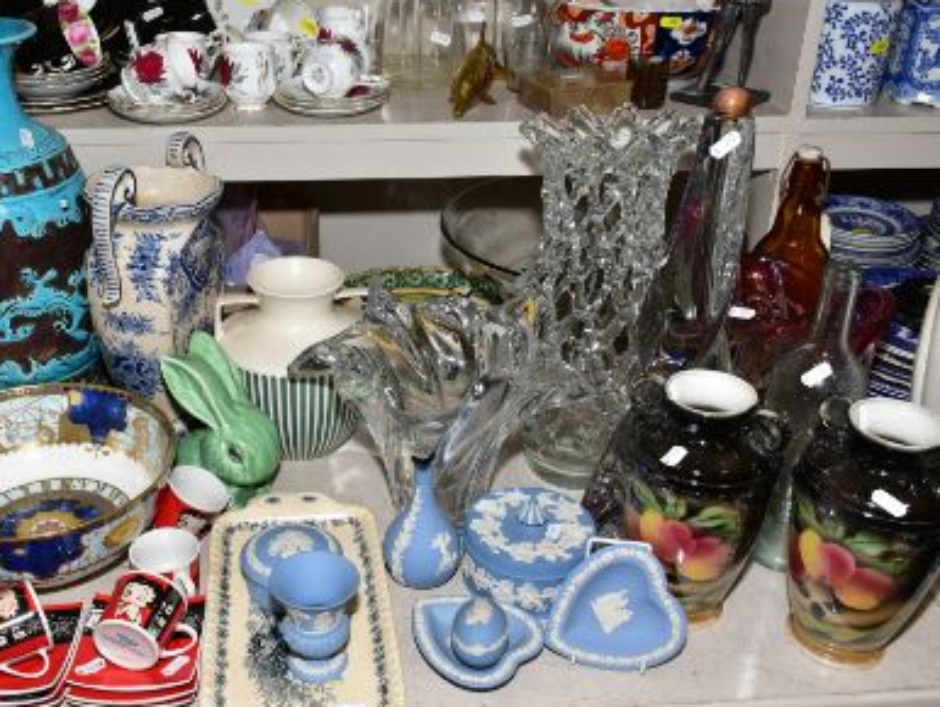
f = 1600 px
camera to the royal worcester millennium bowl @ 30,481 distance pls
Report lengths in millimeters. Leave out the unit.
1447

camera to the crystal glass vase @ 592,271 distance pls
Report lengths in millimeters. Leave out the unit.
1424

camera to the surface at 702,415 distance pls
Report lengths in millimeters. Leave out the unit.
1246

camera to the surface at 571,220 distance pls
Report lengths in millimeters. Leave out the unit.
1406

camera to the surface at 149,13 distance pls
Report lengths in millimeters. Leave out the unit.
1570

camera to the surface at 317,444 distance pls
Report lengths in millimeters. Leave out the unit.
1482

